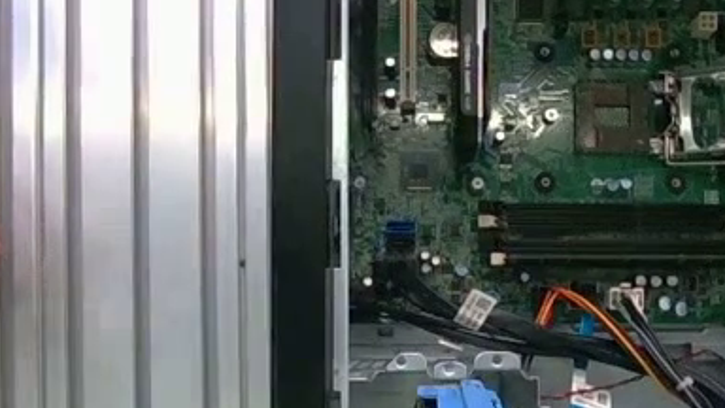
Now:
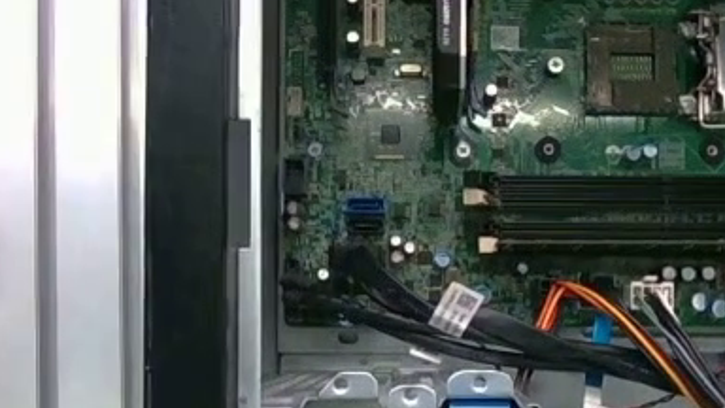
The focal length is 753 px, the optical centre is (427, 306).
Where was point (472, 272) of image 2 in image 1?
[485, 280]
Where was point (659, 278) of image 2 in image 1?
[633, 285]
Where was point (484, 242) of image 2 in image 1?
[495, 257]
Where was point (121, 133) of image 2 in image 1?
[201, 167]
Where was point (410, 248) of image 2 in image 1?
[436, 261]
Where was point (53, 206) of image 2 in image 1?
[146, 226]
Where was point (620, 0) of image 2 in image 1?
[602, 63]
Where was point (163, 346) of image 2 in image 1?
[284, 334]
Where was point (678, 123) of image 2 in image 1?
[649, 161]
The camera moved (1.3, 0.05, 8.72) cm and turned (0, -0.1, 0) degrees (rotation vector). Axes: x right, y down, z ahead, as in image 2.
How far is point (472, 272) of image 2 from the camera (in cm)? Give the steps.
Match in image 1: (485, 280)
Lens distortion: small
Corrected for the turn = (485, 280) rotated by (0, 0.1, 0) degrees = (486, 280)
Shift in x = 486 - 472 = 14 px
Pixels from centre = 486 - 427 = 59 px
Depth = (focal length · move right - pixels from centre · move ahead) / shift = (753 · 1.3 - 59 · 8.72) / 14 = (978.9 - 514.48) / 14 = 464.42 / 14 = 33.2 cm
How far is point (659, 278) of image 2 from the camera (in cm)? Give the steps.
Match in image 1: (633, 285)
Lens distortion: small
Corrected for the turn = (633, 285) rotated by (0, 0.1, 0) degrees = (634, 285)
Shift in x = 634 - 659 = -25 px
Pixels from centre = 634 - 427 = 207 px
Depth = (focal length · move right - pixels from centre · move ahead) / shift = (753 · 1.3 - 207 · 8.72) / (-25) = (978.9 - 1805.04) / (-25) = -826.14 / (-25) = 33.0 cm
